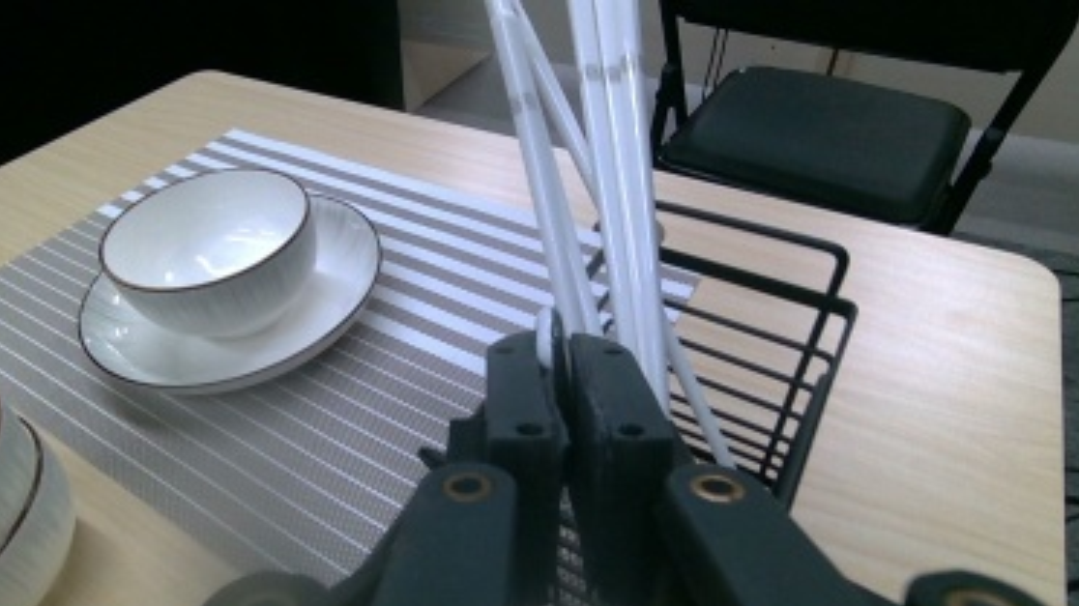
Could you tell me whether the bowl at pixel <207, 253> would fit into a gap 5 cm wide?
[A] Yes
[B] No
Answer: B
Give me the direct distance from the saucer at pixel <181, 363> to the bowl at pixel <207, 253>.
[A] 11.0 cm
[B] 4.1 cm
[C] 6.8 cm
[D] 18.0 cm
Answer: C
